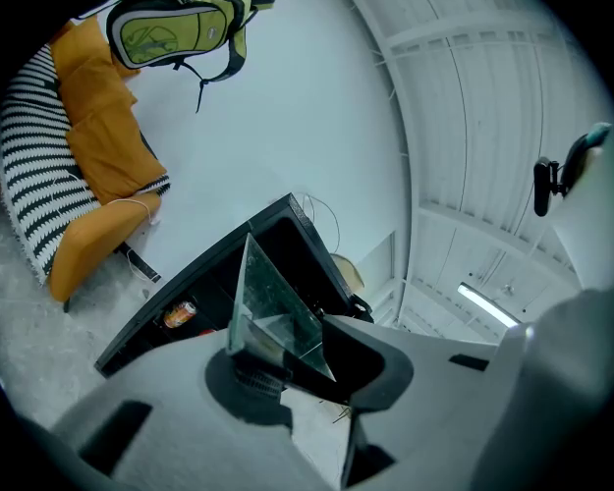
1. Find which of point <259, 143> and point <338, 280> lies farther from the camera.
point <259, 143>
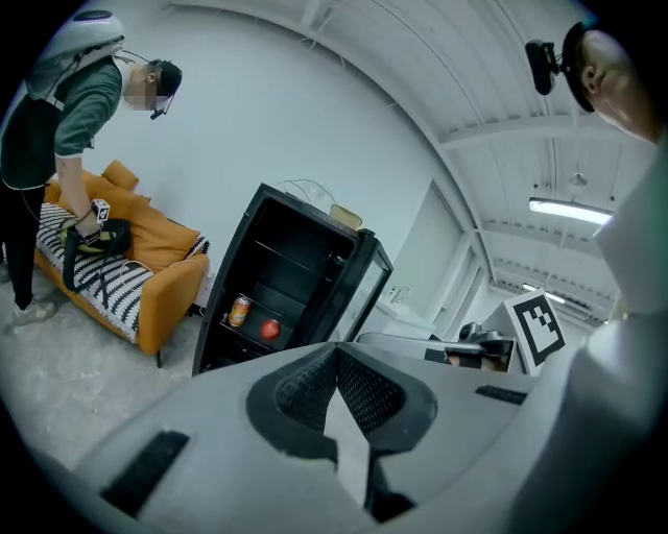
2. Find which of point <289, 318> and point <437, 203> lies farther from the camera.
point <437, 203>
